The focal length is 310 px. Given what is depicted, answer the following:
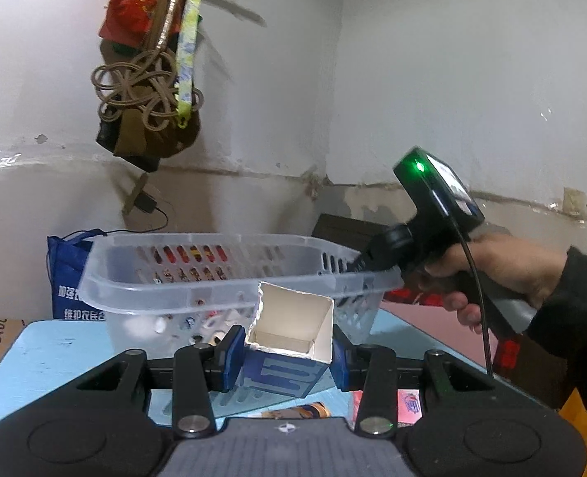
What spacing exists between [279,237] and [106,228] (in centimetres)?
69.5

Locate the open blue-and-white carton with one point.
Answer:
[290,351]

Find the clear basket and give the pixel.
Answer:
[185, 277]

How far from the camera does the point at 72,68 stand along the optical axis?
0.637m

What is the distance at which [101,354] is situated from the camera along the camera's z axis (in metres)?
0.283

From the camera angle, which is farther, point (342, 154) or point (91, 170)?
point (342, 154)

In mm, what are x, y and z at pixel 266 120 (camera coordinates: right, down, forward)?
(-107, -478, 1174)

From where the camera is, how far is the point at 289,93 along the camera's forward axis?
1227 millimetres

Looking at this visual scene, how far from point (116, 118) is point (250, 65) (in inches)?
25.70

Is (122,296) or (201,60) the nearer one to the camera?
(122,296)

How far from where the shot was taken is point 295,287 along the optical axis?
215mm

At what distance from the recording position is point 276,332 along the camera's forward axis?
13.8cm

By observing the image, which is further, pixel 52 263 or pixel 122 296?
pixel 52 263

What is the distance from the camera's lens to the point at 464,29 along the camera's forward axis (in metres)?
0.920

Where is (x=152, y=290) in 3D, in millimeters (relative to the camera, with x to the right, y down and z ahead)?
(-84, 30, 167)

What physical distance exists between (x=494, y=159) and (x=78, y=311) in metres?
1.398

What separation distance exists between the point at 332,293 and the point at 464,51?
1.268 m

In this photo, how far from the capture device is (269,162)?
48.25 inches

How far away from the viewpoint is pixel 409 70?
1.122 m
